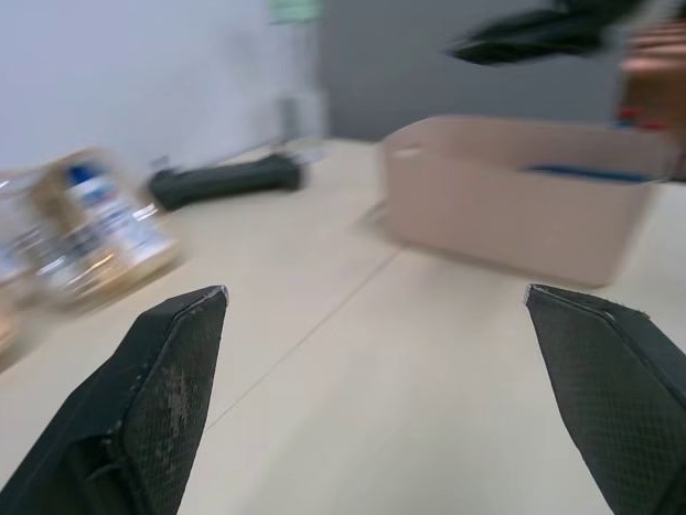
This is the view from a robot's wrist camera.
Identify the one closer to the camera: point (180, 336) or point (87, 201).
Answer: point (180, 336)
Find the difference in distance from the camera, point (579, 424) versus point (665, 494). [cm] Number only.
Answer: 2.1
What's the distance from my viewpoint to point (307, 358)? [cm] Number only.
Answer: 31.4
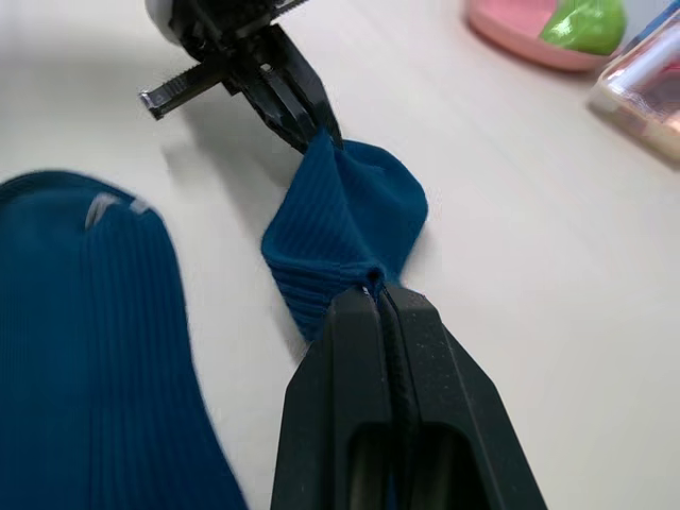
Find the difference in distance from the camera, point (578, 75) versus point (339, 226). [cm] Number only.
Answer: 29.3
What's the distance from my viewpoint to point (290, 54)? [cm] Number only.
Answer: 19.3
